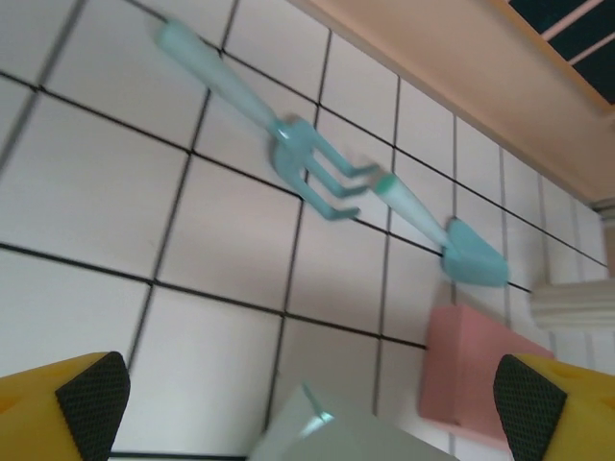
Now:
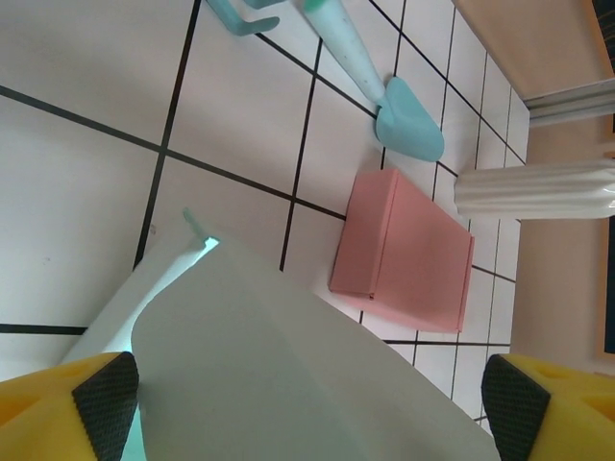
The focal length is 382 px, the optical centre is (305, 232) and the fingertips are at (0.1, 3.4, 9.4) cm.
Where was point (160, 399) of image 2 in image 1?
out of view
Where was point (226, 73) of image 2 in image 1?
[323, 248]
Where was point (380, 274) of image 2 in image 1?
[463, 402]
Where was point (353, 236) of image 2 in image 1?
[434, 366]
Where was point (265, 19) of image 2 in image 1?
[349, 209]
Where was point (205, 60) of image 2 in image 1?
[309, 243]
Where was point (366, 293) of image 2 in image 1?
[453, 420]
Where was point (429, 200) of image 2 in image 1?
[502, 326]
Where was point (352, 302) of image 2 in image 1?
[441, 426]
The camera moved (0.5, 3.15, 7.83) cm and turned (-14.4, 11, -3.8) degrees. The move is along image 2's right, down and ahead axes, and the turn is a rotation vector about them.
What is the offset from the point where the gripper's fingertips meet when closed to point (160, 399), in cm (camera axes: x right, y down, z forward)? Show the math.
In image 1: out of view, so can't triangulate
Estimated depth ≈ 9.5 cm
Right of the camera = (x - centre x) · depth / focal length = (160 - 305) · 9.5 / 382 = -3.6 cm
Down from the camera = (y - centre y) · depth / focal length = (399 - 232) · 9.5 / 382 = 4.2 cm
From the fingertips = (right, down, depth) - fingertips = (-3.6, 4.2, 9.5) - (0.1, 3.4, 9.4) = (-3.7, 0.8, 0.1) cm
Between the fingers? maybe
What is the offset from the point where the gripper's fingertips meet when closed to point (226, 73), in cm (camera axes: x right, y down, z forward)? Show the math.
In image 1: (323, 248)
Lens distortion: small
Corrected for the turn = (323, 248) rotated by (14.4, -11, 3.8) degrees = (251, 149)
Disparity in y = 149 - 73 = 76 px
Pixels from centre = 149 - 232 = -83 px
Depth = (focal length · move down - pixels from centre · move ahead) / disparity = (382 · 3.15 - (-83) · 7.83) / 76 = (1203.3 - (-649.89)) / 76 = 1853.19 / 76 = 24.4 cm
Right of the camera = (x - centre x) · depth / focal length = (226 - 305) · 24.4 / 382 = -5.0 cm
Down from the camera = (y - centre y) · depth / focal length = (73 - 232) · 24.4 / 382 = -10.2 cm
From the fingertips = (right, down, depth) - fingertips = (-5.0, -10.2, 24.4) - (0.1, 3.4, 9.4) = (-5.1, -13.6, 15.0) cm
Between the fingers? no
